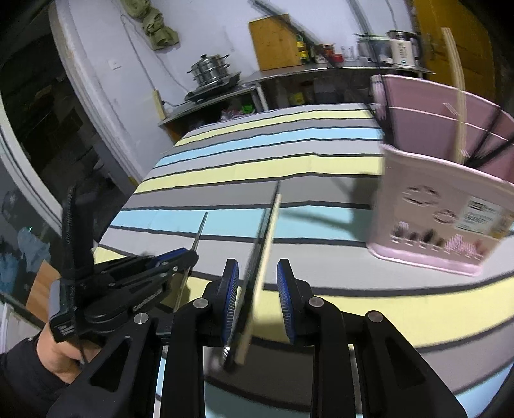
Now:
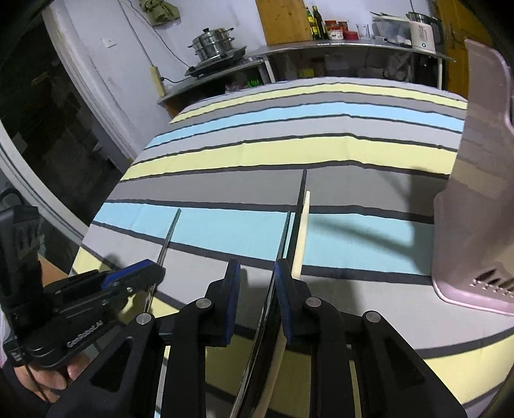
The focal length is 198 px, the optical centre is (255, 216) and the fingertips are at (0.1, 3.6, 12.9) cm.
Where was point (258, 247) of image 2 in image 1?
[244, 230]
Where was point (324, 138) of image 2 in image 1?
[295, 158]
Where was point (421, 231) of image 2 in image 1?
[359, 214]
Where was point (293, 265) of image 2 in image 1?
[266, 238]
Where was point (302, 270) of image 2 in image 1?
[272, 241]
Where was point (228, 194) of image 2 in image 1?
[224, 199]
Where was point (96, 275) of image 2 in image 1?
[137, 259]
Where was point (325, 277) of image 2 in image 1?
[287, 244]
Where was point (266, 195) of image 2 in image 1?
[251, 199]
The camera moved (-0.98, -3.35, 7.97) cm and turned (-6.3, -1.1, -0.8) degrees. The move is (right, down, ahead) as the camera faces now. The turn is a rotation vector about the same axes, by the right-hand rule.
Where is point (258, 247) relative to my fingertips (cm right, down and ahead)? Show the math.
Same point in image 1: (244, 230)
Lens distortion: small
Corrected for the turn = (244, 230) rotated by (6.3, 1.1, 0.8) degrees = (248, 208)
Parallax in y = 208 - 247 = -39 px
Pixels from centre = 208 - 216 = -8 px
Depth = (focal length · move down - pixels from centre · move ahead) / parallax = (198 · (-3.35) - (-8) · 7.97) / (-39) = (-663.3 - (-63.76)) / (-39) = -599.54 / (-39) = 15.4 cm
Right of the camera = (x - centre x) · depth / focal length = (258 - 255) · 15.4 / 198 = 0.2 cm
Down from the camera = (y - centre y) · depth / focal length = (247 - 216) · 15.4 / 198 = 2.4 cm
Offset = (right, down, depth) - fingertips = (0.2, 2.4, 15.4) - (0.1, 3.6, 12.9) = (0.1, -1.2, 2.5) cm
If I closed now, would that point be between the fingertips? no
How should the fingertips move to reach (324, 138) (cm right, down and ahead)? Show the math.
Same point in image 1: (295, 158)
Lens distortion: too large to triangulate
Estimated depth ≈ 20.4 cm
Right of the camera ≈ 7.9 cm
Down from the camera ≈ -8.9 cm
Offset = (right, down, depth) - fingertips = (7.9, -8.9, 20.4) - (0.1, 3.6, 12.9) = (7.8, -12.5, 7.5) cm
If I closed now, would that point be between the fingertips? no
